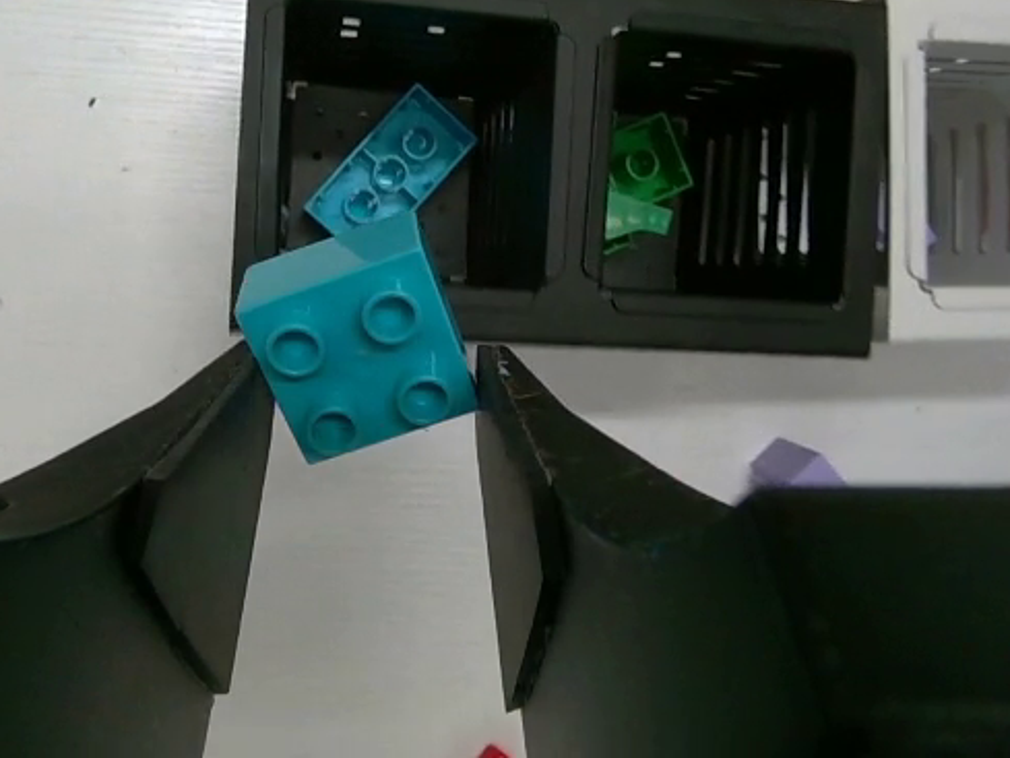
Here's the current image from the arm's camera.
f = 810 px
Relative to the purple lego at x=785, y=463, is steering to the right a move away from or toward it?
toward
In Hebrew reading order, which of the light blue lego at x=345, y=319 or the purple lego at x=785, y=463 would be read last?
the light blue lego
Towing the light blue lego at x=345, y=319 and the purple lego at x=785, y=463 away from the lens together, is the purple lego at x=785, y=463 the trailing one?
no
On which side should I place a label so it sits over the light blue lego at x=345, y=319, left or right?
left
